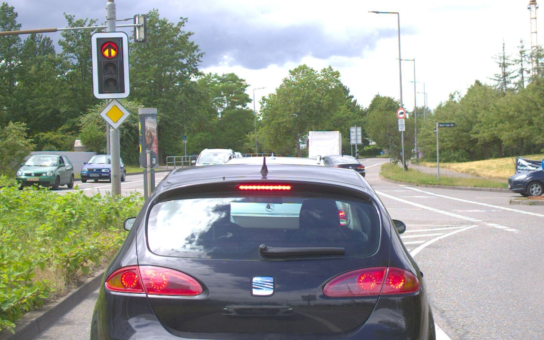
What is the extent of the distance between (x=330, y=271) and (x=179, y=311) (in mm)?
725

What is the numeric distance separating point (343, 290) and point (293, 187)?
65cm

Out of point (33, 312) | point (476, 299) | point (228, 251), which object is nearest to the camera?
point (228, 251)

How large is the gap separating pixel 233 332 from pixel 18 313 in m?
3.46

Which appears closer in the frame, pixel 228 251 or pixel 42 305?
pixel 228 251

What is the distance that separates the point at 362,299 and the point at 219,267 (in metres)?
0.68

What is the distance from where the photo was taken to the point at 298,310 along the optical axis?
4.78m

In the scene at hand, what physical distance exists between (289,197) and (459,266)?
386 inches

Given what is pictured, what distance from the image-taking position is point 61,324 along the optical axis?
9165 mm

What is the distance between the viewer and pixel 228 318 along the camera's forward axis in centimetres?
477

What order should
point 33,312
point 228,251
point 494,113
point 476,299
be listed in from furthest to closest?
point 494,113 → point 476,299 → point 33,312 → point 228,251

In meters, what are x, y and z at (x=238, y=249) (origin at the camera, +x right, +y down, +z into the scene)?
(-0.17, 0.41, 5.40)

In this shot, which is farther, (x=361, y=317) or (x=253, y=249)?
(x=253, y=249)

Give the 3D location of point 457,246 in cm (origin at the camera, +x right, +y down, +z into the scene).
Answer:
(312, 127, 1763)

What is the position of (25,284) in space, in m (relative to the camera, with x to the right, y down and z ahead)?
(-2.02, 0.93, 8.63)

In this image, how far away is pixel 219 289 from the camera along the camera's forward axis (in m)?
4.86

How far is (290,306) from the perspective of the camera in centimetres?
477

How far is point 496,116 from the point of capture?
78.9 m

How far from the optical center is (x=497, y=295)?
1153 cm

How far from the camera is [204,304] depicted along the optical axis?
486cm

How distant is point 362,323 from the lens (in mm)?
4870

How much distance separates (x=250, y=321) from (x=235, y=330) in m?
0.09
